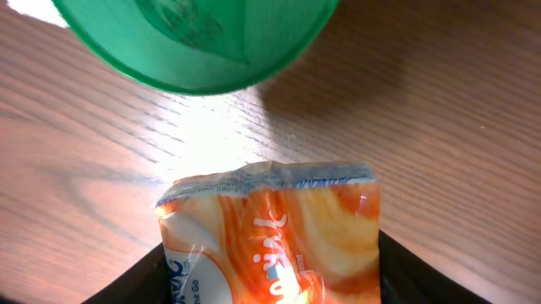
Of the spot at pixel [35, 62] and the spot at pixel [304, 180], the shallower in depth is the spot at pixel [304, 180].
From the look of it, the spot at pixel [84, 212] is 19.8 centimetres from the camera.
The camera sees the spot at pixel [55, 62] at a depth of 15.3 centimetres.
The camera is separated from the spot at pixel [172, 141] by 16.7 centimetres.
The spot at pixel [161, 115] sits 16.0 centimetres from the camera.
